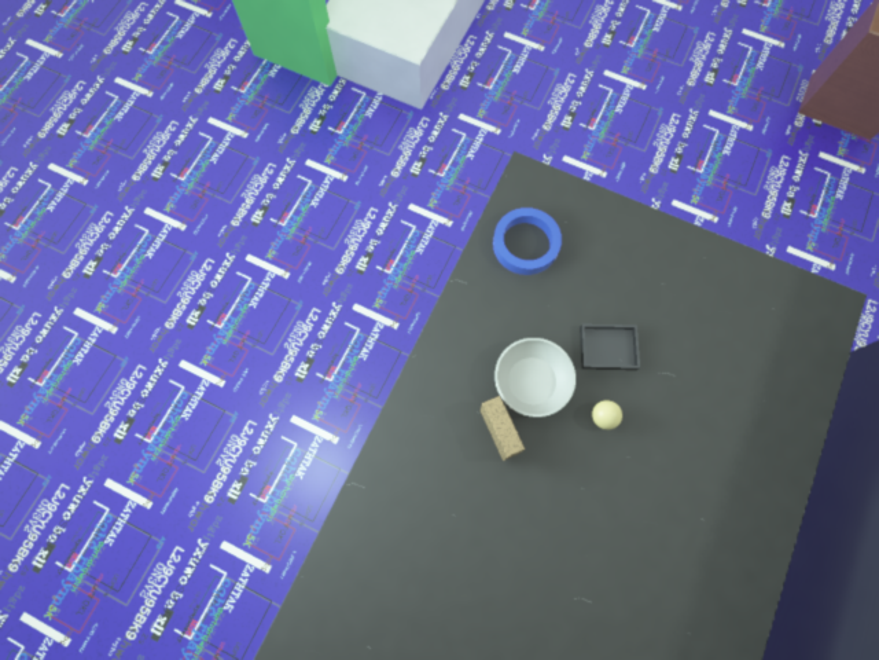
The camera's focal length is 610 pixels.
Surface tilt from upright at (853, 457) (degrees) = 0
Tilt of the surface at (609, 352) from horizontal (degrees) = 0
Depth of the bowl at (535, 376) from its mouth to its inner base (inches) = 1.1
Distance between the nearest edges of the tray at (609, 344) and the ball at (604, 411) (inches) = 2.0
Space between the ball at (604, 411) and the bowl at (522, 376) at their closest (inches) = 1.5
